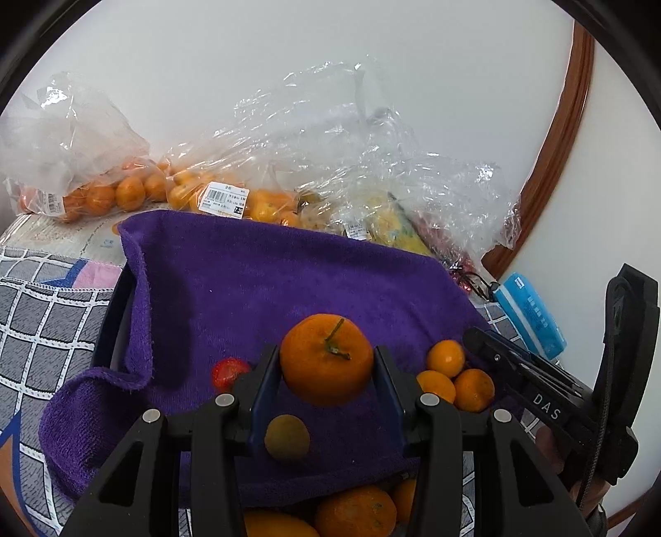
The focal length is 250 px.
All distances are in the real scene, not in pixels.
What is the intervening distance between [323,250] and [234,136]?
0.171 meters

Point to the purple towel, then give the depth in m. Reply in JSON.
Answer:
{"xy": [288, 280], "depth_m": 0.226}

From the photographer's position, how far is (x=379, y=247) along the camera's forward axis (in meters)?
0.276

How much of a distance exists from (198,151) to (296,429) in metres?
0.295

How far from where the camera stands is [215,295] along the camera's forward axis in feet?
0.594

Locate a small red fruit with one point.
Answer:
(229, 372)

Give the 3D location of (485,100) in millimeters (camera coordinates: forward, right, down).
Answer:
(307, 299, -352)

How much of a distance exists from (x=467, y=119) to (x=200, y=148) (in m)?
0.439

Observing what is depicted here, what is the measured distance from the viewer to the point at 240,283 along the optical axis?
0.201 metres

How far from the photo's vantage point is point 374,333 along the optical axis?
217 mm

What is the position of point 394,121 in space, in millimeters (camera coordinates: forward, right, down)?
(321, 105, -255)

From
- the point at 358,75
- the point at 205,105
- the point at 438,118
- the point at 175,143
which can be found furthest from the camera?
the point at 438,118

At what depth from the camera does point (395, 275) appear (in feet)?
0.946

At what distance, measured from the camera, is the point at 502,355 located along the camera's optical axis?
0.142m

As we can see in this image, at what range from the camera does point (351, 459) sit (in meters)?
0.126

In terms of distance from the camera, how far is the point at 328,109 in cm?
24.9

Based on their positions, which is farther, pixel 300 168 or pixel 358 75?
pixel 300 168

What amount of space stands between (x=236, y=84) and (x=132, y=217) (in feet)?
0.735

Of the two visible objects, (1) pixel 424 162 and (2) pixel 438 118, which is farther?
(2) pixel 438 118
